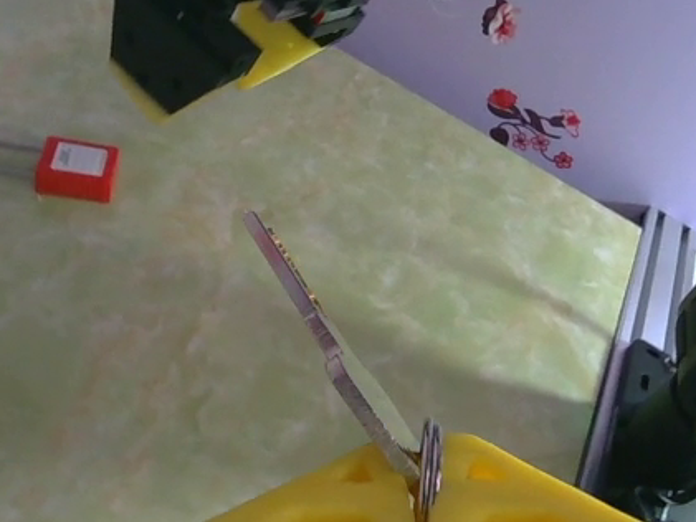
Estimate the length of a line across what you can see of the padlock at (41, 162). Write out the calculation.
Real size ≈ 3.5 cm
Opposite edges: (38, 192), (45, 141)
Apparent size = sqrt((45 - 38)^2 + (192 - 141)^2) = 51 px
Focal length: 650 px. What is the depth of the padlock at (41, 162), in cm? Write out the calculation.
Depth = focal length * real size / apparent size = 650 * 3.5 / 51 = 44.6 cm
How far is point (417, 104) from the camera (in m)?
0.675
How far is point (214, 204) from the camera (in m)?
0.473
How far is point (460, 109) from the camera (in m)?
0.729
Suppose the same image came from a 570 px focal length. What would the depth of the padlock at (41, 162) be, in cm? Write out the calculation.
Depth = focal length * real size / apparent size = 570 * 3.5 / 51 = 39.1 cm
